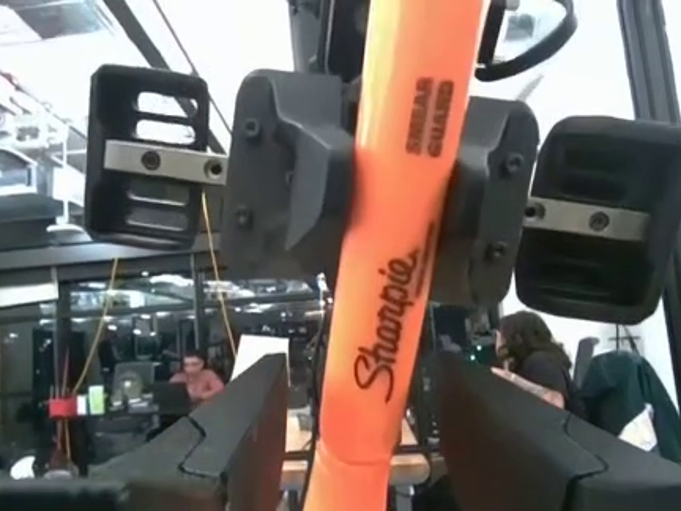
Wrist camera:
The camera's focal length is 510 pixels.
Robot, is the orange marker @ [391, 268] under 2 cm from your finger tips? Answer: No.
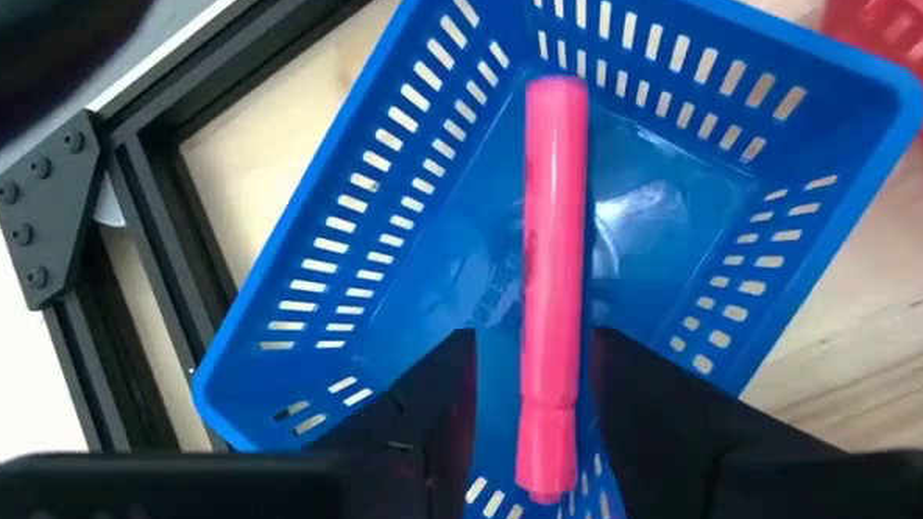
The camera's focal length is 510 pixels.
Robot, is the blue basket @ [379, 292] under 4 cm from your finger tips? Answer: No.
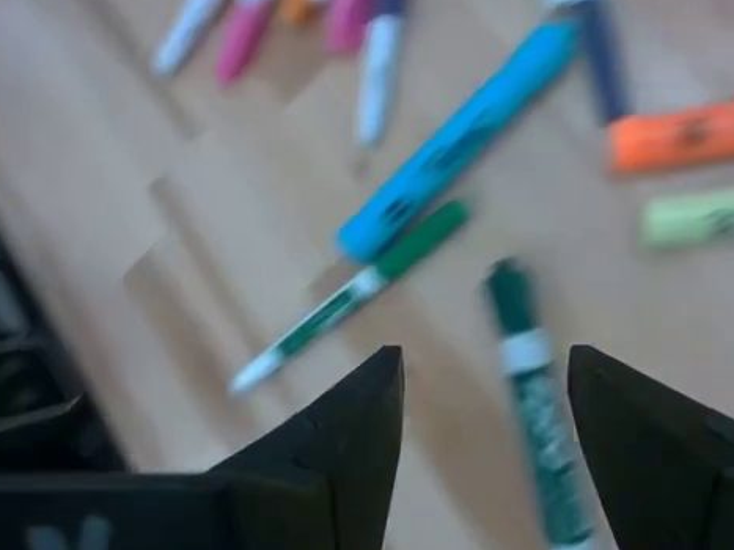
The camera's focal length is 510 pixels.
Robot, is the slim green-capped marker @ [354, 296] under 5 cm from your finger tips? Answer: No.
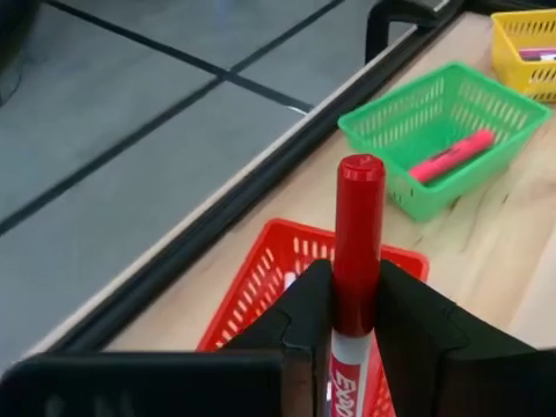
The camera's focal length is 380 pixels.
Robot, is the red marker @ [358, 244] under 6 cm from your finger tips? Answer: Yes.
